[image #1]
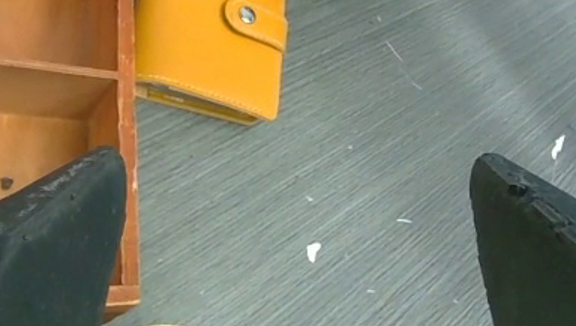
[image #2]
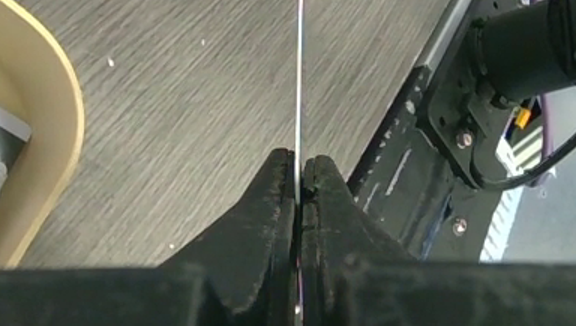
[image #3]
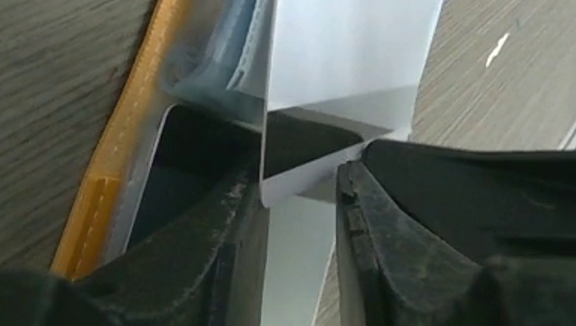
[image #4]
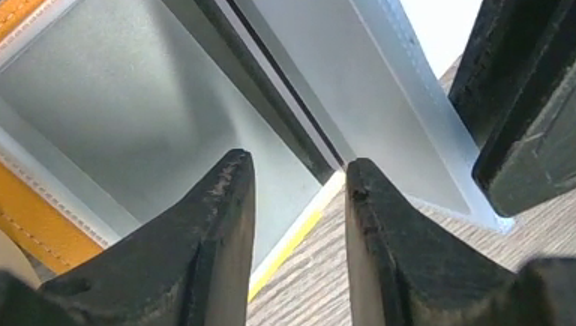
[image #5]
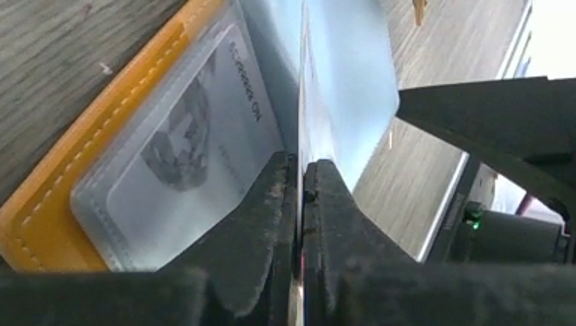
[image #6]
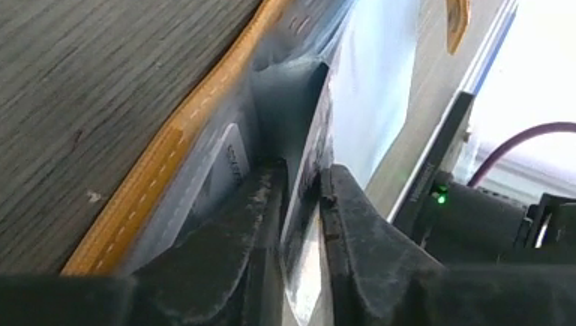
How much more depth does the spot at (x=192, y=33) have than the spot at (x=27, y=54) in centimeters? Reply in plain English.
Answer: That's about 3.1cm.
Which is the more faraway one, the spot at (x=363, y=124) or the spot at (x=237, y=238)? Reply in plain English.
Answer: Probably the spot at (x=363, y=124).
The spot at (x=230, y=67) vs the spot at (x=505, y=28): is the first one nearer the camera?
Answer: Yes
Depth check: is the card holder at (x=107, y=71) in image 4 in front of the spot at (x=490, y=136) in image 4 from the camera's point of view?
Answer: No
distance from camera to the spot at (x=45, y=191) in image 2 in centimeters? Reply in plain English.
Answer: It's about 19.5cm away.
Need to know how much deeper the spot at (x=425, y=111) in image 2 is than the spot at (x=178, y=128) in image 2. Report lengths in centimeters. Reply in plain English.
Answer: By about 11.8cm.
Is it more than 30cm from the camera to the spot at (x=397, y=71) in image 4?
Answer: No
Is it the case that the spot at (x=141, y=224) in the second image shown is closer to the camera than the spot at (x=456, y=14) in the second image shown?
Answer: Yes
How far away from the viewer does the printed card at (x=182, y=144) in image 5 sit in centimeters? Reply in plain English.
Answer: Around 13.8cm.
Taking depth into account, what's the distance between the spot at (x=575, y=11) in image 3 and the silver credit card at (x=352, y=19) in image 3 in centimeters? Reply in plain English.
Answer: Just about 32.8cm.
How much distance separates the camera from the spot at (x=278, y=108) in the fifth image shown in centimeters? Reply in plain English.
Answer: 17.2cm.
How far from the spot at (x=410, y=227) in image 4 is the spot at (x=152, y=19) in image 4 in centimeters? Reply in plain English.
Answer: roughly 8.9cm
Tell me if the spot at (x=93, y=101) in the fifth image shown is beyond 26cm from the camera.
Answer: No
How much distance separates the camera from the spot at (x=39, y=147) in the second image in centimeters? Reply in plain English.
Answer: Approximately 21.2cm.
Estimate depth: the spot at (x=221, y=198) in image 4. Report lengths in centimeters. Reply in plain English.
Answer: 11.1cm.
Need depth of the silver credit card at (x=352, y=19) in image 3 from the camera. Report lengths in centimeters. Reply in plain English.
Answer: Roughly 15.3cm from the viewpoint.
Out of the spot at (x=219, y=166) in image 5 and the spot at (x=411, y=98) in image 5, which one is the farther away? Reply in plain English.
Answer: I think the spot at (x=411, y=98) in image 5.
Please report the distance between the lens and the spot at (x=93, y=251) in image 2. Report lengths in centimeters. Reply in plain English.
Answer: That's 24.5cm.
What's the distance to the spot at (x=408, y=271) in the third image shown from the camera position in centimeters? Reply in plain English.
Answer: The depth is 8.0cm.
